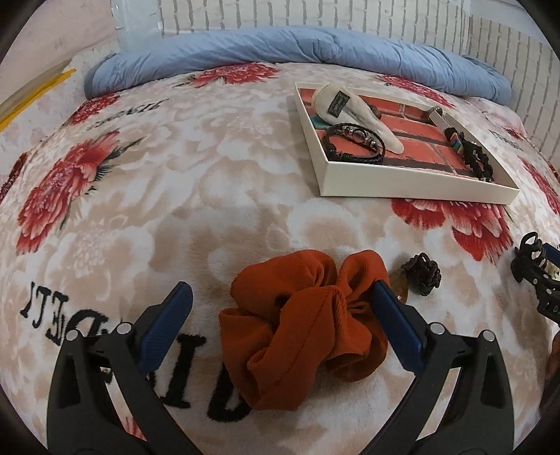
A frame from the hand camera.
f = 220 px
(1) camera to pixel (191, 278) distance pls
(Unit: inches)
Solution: About 5.2 in from the camera.
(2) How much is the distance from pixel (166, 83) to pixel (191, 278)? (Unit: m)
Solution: Somewhere around 0.657 m.
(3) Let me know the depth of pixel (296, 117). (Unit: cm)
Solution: Roughly 28.0 cm.
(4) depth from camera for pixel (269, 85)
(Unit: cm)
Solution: That's 38.8 cm.
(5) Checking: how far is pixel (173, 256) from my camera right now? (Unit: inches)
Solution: Pixel (173, 256) sits about 5.6 in away.
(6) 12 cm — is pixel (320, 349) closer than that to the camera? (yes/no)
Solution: Yes.
